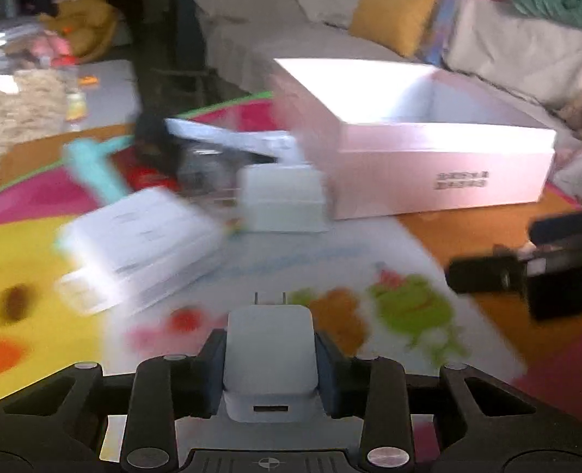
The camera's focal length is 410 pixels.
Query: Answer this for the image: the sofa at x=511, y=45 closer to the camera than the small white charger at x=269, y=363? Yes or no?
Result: no
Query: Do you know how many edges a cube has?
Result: Twelve edges.
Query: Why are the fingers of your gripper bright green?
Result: They aren't green; they're black.
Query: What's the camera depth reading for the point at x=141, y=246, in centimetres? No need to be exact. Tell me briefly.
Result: Somewhere near 20 centimeters.
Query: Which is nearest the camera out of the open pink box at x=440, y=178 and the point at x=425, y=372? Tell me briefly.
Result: Should be the point at x=425, y=372.
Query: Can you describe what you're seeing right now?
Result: I see my black gripper around a small white block with two metal prongs, with a box and other blurry items beyond it on a colourful patterned surface.
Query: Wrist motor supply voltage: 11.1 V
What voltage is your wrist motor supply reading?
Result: My wrist motor supply is reading 11.1 V.
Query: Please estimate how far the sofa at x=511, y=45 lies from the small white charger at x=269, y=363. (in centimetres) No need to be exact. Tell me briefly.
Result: Somewhere around 126 centimeters.
